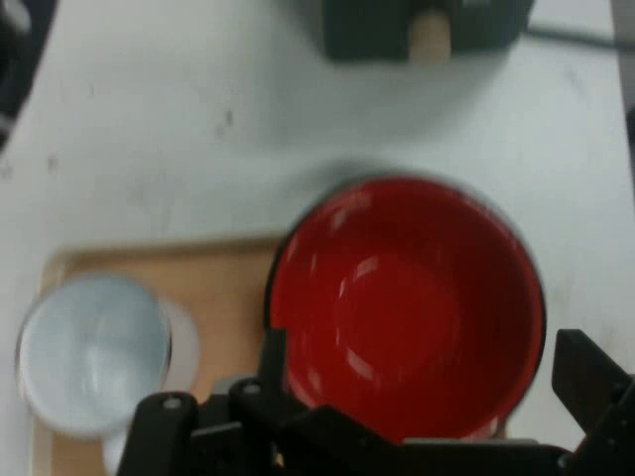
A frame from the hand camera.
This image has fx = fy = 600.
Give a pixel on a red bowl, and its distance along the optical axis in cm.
x=407, y=302, 33.7 cm
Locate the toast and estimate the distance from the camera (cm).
The camera can't see the toast from here.
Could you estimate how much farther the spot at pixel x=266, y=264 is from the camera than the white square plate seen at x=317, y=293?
I can't answer that: there isn't a white square plate in the photo.
